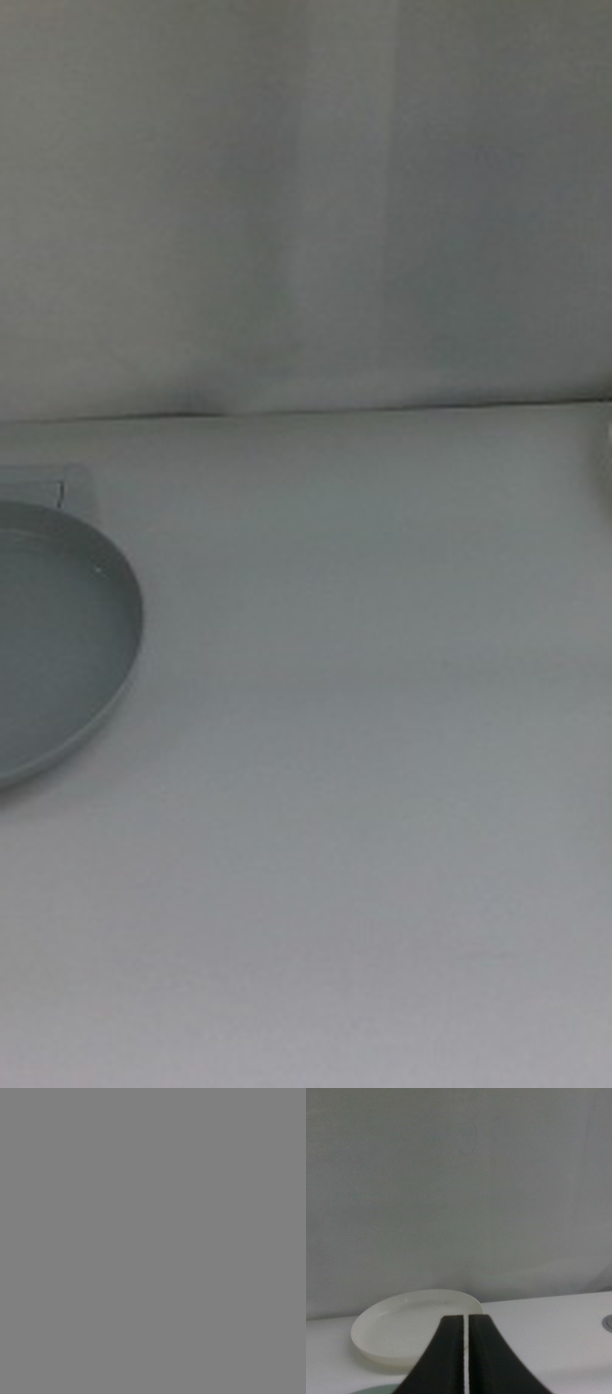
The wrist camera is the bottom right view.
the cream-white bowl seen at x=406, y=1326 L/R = left
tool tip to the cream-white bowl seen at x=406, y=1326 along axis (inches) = 14.8
